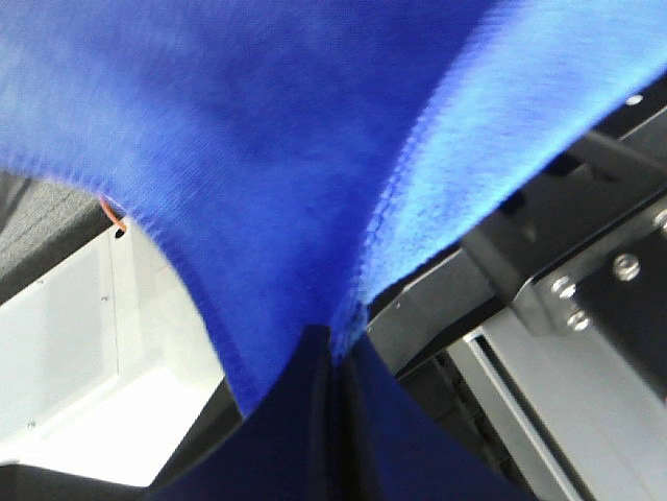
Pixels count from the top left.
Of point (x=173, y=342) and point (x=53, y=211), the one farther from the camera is point (x=53, y=211).
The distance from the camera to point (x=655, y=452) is 27 centimetres.
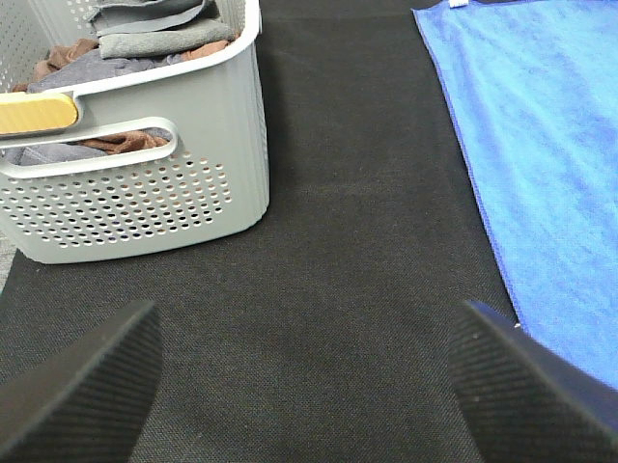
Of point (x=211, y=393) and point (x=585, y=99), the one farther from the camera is point (x=585, y=99).
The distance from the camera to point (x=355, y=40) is 65 centimetres.
